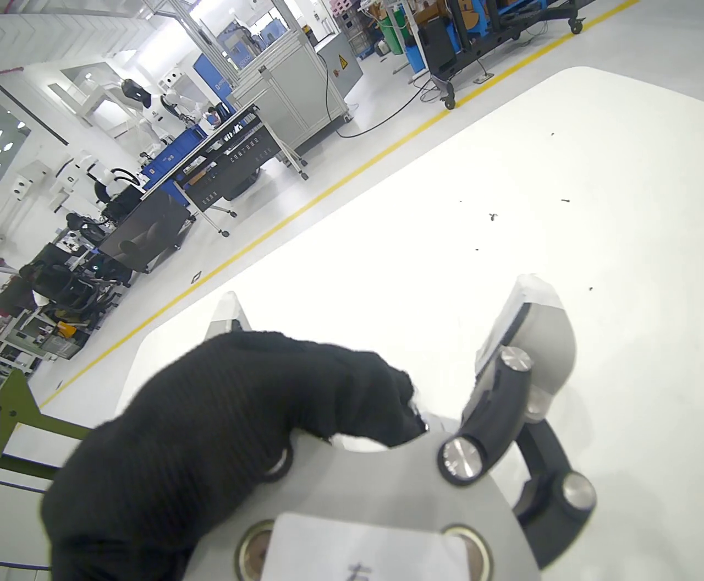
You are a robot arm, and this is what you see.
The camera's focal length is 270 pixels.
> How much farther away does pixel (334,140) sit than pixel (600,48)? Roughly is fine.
1.4 m
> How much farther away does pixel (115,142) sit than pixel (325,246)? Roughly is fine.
3.2 m
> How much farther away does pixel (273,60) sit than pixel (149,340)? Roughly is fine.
1.8 m
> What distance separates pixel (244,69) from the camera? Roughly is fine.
2.4 m
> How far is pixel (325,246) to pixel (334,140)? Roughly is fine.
2.7 m
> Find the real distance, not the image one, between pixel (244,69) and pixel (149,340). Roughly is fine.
2.8 m
